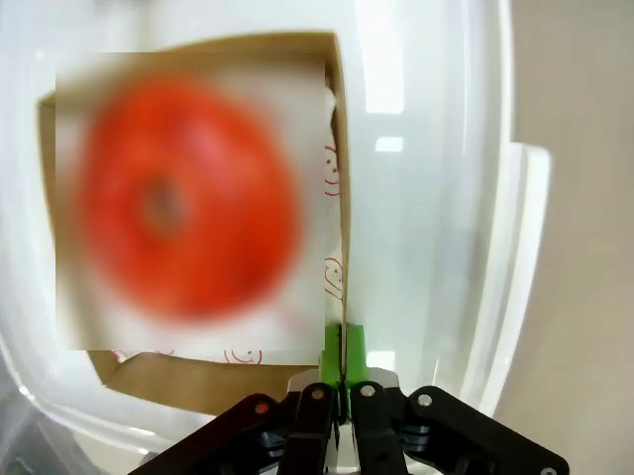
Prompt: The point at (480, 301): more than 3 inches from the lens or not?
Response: Yes.

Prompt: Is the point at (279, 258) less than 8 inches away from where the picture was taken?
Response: Yes.

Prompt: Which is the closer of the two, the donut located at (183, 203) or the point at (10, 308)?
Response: The donut located at (183, 203).

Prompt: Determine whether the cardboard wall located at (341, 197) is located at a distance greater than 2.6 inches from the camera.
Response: Yes.

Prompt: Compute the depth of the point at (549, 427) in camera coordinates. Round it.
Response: 7 inches.

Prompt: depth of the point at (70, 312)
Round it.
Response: 5 inches.

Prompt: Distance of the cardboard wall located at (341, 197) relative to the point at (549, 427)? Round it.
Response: 8 inches.

